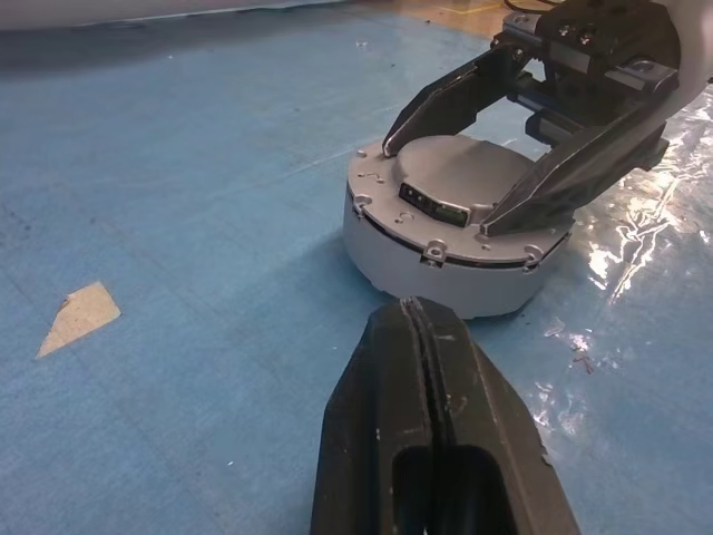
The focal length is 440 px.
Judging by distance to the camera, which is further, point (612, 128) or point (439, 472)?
point (612, 128)

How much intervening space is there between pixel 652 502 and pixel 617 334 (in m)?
0.070

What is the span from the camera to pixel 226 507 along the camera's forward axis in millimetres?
119

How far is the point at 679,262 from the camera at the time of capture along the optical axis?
22.4 cm

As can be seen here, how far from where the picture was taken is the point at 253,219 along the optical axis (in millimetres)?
219

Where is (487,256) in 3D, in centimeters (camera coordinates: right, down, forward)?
(4.2, -0.5, 14.5)

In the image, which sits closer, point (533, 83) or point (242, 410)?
point (242, 410)

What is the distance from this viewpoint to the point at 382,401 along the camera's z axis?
60 millimetres

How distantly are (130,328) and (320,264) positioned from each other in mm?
79

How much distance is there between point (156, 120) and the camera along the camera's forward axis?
1.005 ft

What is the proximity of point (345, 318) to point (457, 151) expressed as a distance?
0.083 m

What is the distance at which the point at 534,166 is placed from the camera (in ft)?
0.491

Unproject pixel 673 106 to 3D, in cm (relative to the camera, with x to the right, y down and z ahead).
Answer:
(11.2, -5.9, 15.6)

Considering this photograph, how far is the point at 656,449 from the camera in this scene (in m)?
0.143

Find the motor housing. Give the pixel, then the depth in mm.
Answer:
[451, 240], 150 mm

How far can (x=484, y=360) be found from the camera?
7.5 cm
